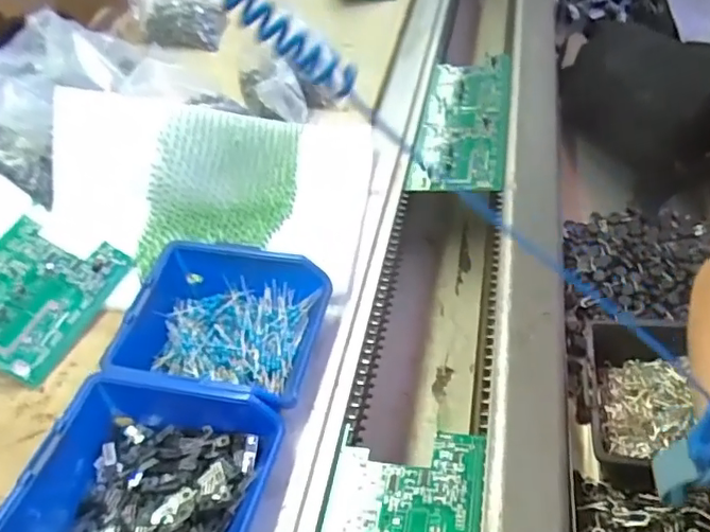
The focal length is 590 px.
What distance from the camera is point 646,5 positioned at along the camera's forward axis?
2.678ft

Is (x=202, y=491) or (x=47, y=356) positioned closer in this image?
(x=202, y=491)

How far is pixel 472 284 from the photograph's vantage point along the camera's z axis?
60.2 cm

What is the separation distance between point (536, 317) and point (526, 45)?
563 millimetres

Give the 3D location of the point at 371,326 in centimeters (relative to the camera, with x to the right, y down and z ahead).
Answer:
(1.4, 4.9, 47.3)

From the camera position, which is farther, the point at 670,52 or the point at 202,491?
the point at 670,52

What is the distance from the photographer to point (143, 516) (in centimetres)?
36.8

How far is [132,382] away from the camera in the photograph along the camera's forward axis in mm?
394

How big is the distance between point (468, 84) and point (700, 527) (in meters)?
0.51

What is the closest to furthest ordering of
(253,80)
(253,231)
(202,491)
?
(202,491) < (253,231) < (253,80)

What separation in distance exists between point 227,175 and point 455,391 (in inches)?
11.56

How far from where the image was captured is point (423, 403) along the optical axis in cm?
53.2

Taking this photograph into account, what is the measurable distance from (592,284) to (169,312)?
34.3 cm

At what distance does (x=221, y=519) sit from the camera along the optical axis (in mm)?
361

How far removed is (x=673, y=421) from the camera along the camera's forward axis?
381 millimetres

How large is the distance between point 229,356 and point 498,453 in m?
0.20

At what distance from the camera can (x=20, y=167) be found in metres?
0.61

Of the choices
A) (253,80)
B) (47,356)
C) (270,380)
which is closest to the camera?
(270,380)

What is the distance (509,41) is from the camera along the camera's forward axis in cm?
114.4

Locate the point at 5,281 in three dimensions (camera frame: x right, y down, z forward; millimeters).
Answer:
(-276, 12, 491)

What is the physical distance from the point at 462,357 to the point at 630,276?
165 millimetres

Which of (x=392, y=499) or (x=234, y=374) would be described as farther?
(x=234, y=374)

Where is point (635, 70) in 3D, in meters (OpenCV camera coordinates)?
(0.274, -0.192, 0.566)
